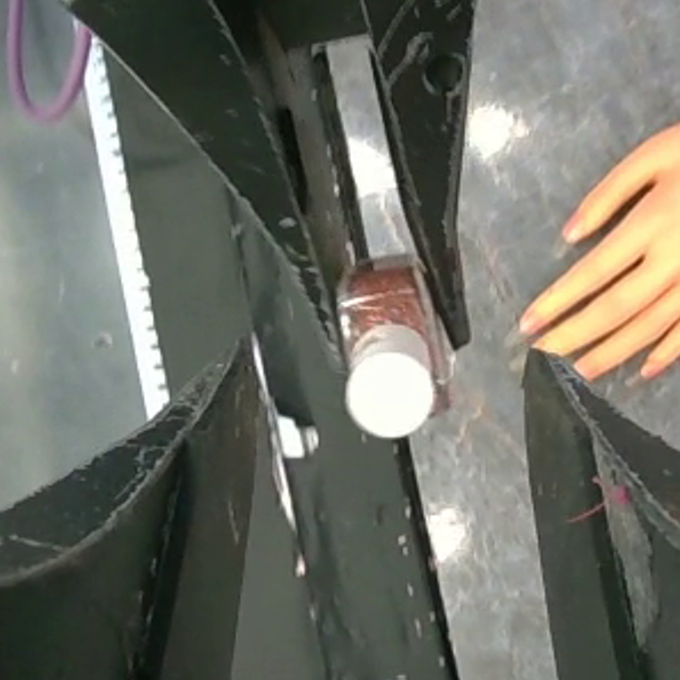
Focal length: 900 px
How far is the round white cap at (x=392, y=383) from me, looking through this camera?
6.3 inches
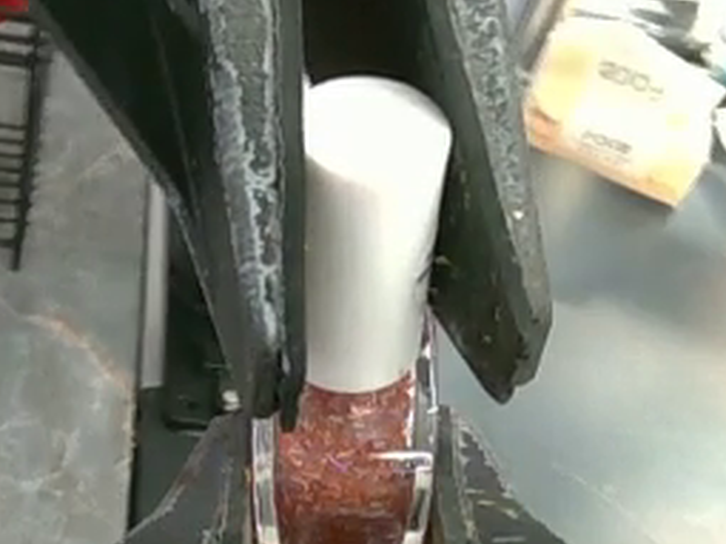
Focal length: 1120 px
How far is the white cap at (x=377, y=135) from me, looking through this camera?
4.2 inches
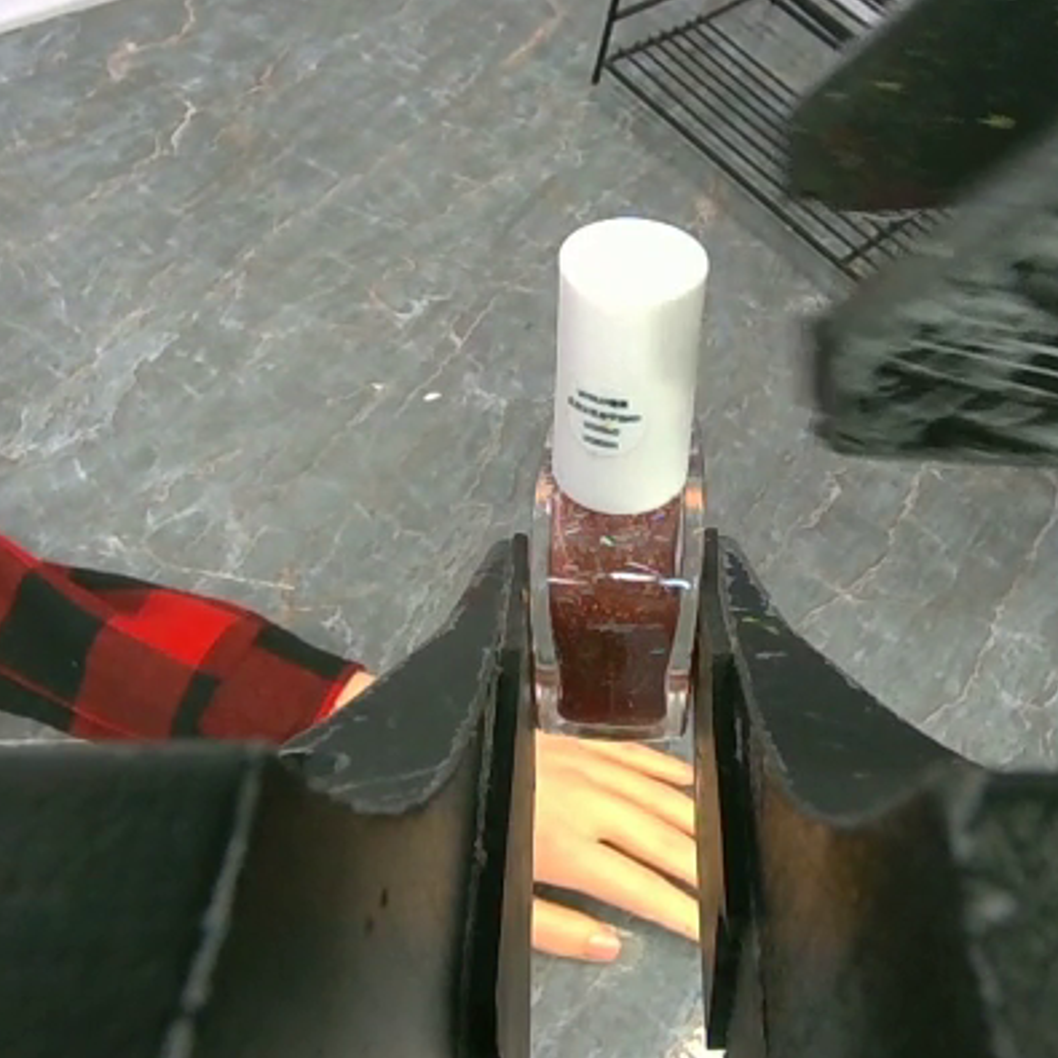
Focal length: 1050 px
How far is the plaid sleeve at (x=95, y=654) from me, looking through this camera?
14.9 inches
